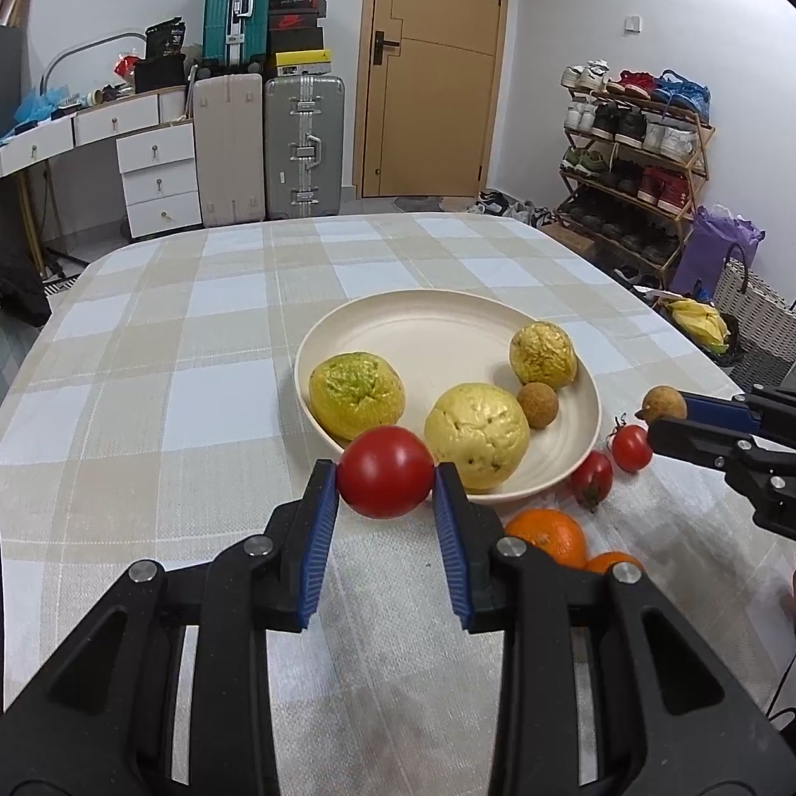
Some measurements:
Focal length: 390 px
Question: For a grab at the centre of this view, which way would the grab be too far relative to the orange at (547, 529), right or left?
[A] right [B] left
Answer: B

Question: Which way should the orange at (547, 529) slide to get closer to the centre of the photo, left or right?
[A] right [B] left
Answer: B

